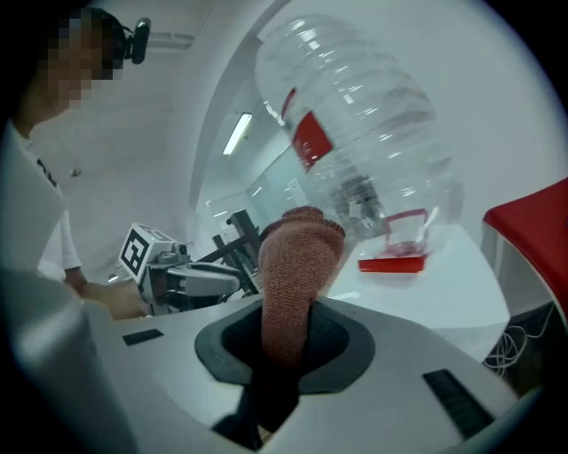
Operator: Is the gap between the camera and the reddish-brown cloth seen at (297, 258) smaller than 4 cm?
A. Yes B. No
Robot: B. No
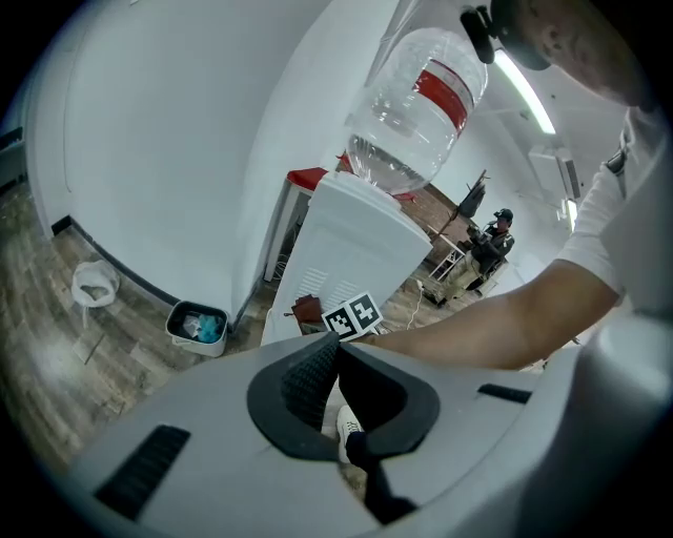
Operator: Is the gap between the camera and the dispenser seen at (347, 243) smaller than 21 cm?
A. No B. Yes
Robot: A. No
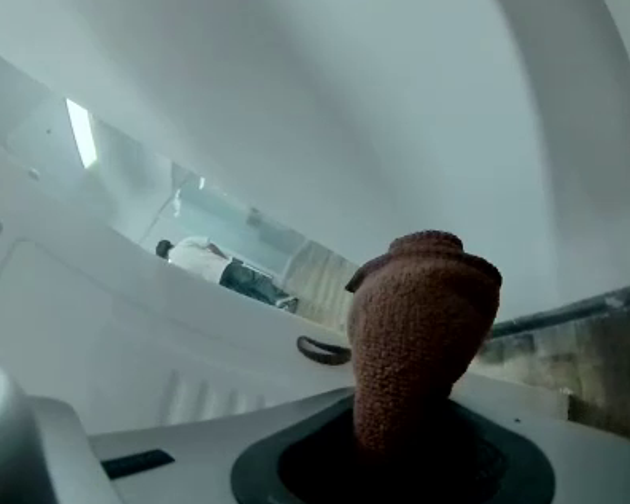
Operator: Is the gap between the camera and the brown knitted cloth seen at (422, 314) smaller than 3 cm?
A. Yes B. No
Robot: B. No
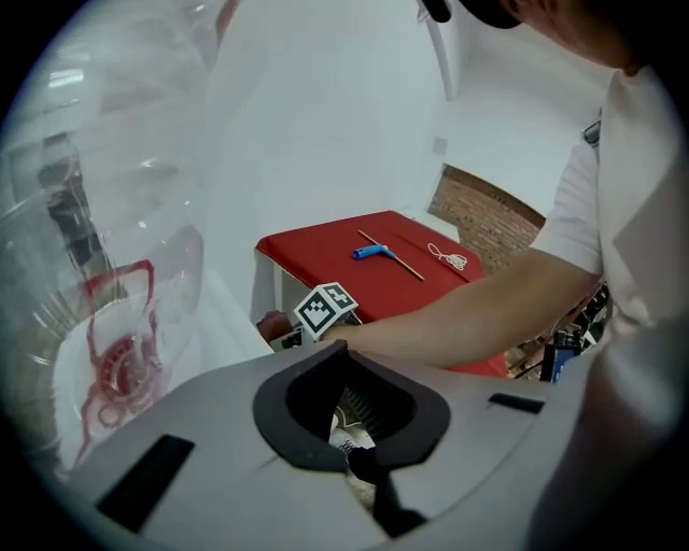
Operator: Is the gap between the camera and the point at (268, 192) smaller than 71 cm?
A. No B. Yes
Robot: B. Yes
